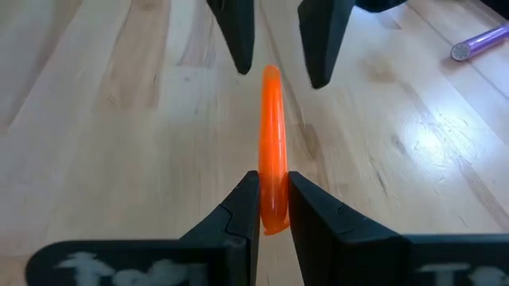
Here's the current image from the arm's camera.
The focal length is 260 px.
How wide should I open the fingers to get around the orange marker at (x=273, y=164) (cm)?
My estimate is 1.2 cm.

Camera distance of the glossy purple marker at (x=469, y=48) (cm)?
I'd say 26.3 cm.

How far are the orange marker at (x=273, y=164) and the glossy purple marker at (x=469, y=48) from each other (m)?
Best guess: 0.282 m.

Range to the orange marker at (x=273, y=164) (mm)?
Close to 112 mm.

